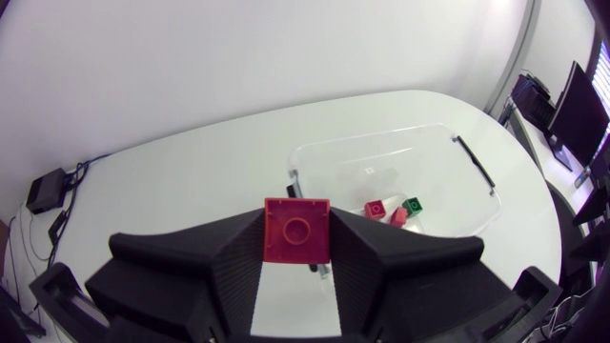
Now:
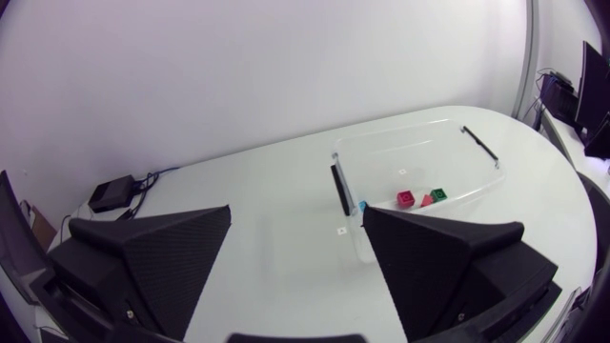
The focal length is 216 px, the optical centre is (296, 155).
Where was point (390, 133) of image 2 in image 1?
[370, 139]
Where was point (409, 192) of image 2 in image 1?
[380, 203]
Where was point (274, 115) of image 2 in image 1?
[216, 91]
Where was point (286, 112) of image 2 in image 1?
[230, 87]
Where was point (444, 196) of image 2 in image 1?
[419, 208]
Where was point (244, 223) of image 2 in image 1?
hidden
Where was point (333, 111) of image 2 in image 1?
[288, 87]
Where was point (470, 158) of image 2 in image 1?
[458, 175]
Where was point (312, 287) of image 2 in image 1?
[268, 318]
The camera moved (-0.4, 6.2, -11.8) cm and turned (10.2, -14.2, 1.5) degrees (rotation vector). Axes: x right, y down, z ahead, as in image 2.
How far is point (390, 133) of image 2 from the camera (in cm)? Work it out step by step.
In image 1: (370, 139)
Lens distortion: too large to triangulate
Depth ≈ 36.8 cm
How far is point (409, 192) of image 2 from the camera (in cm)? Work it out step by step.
In image 1: (380, 203)
Lens distortion: too large to triangulate
Depth ≈ 43.1 cm
